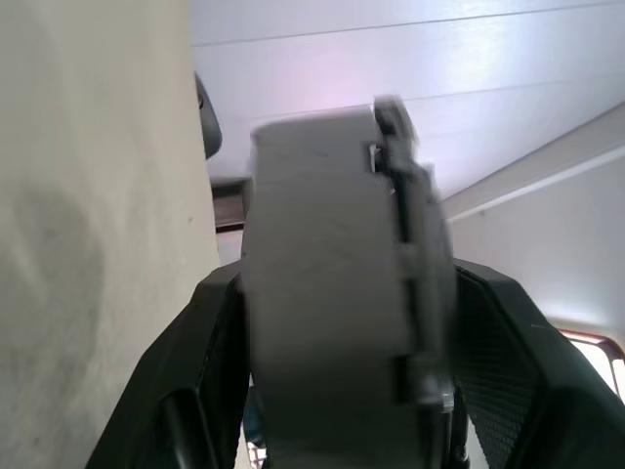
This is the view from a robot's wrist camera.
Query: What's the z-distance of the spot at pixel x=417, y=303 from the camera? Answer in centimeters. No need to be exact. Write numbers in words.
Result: Seven centimetres.
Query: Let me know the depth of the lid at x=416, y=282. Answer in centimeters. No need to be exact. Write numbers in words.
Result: Seven centimetres.
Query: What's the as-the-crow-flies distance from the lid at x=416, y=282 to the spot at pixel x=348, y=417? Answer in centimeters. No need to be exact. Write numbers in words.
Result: Three centimetres.
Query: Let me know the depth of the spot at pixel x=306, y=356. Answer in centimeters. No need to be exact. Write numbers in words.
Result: Seven centimetres.
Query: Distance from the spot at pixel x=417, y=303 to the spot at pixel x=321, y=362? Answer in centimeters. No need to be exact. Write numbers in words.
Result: Two centimetres.
